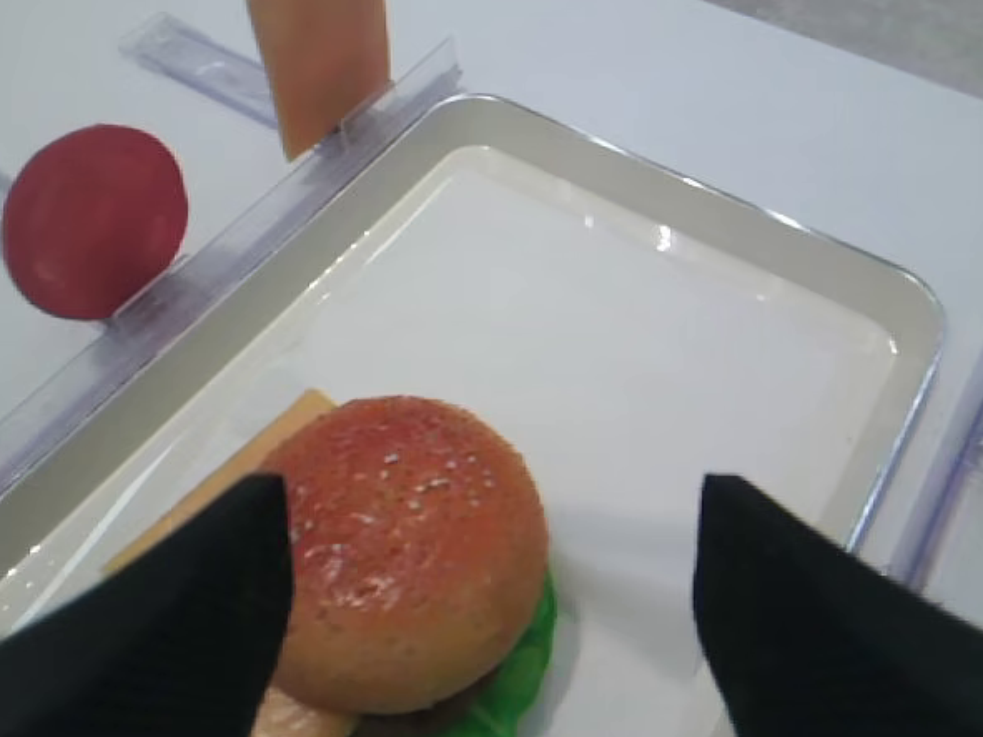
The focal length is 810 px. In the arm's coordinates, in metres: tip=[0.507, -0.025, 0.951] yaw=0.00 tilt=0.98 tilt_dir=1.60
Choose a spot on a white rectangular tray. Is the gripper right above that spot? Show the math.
White rectangular tray: at (889, 310)
Going straight down, the gripper lands at: (510, 721)
Gap right in the image: about 0.162 m
Gap up in the image: about 0.164 m
Image right, in the arm's axes = (cos(yaw), sin(yaw)) = (cos(0.00), sin(0.00)) = (1.000, 0.000)
Image up, in the arm's axes = (-sin(yaw), cos(yaw)) = (0.000, 1.000)
Move = gap right * image right + gap up * image up = 0.162 * (1.000, 0.000) + 0.164 * (0.000, 1.000) = (0.162, 0.164) m
Target = tip + move = (0.507, -0.025) + (0.162, 0.164) = (0.669, 0.139) m
Length of the move = sqrt(0.162^2 + 0.164^2) = 0.231 m
Lined up (within 0.02 m)? 0.231 >= 0.02, so no
